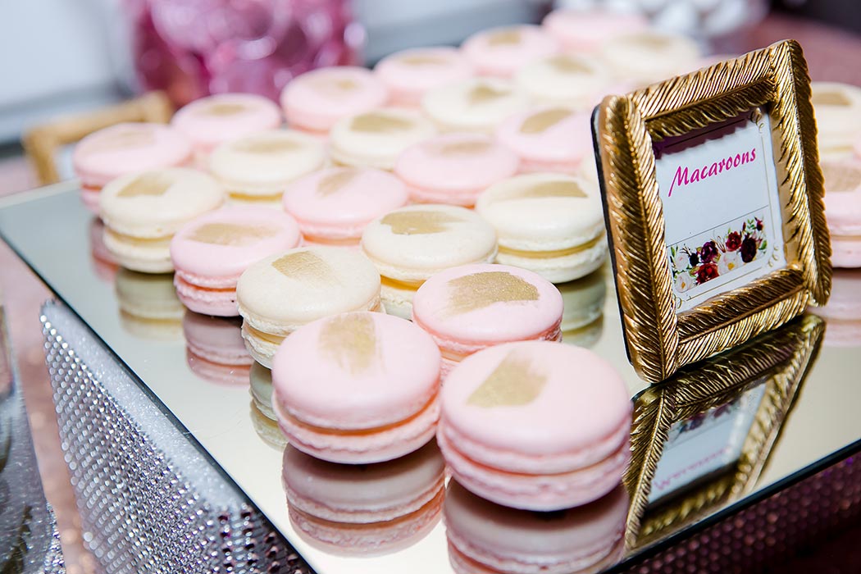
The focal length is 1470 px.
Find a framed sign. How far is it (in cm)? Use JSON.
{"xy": [712, 206], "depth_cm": 41.1}
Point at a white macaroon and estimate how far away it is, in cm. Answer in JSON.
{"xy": [424, 248], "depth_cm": 44.9}
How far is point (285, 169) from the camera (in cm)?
52.3
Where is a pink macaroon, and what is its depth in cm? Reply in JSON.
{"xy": [535, 425], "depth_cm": 35.8}
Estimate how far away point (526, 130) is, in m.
0.542
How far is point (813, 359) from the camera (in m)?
0.422
